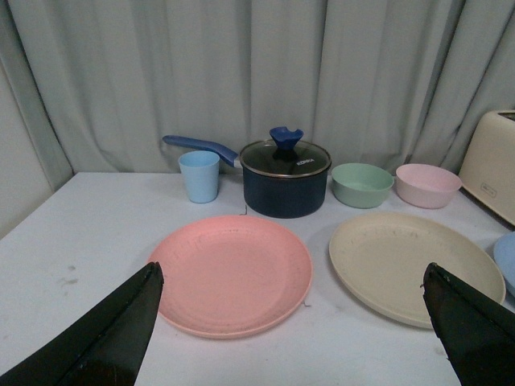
Is the beige plate at [381, 252] rightward of where the gripper currently is?
a. No
b. Yes
=> b. Yes
Gripper-to-pink plate at [238, 271] alignment offset, please.
a. right by 3.5 centimeters; up by 25.2 centimeters
b. right by 3.5 centimeters; down by 25.2 centimeters
c. left by 3.5 centimeters; up by 25.2 centimeters
d. left by 3.5 centimeters; down by 25.2 centimeters
=> d. left by 3.5 centimeters; down by 25.2 centimeters
tcp to the pink plate at [238, 271] along the approach axis, how far
a. 52.9 centimeters
b. 26.9 centimeters
=> b. 26.9 centimeters
How far ahead of the fingertips, along the gripper's axis, is the beige plate at [381, 252]?
a. 20.2 centimeters
b. 8.9 centimeters
c. 30.5 centimeters
d. 13.5 centimeters
=> c. 30.5 centimeters
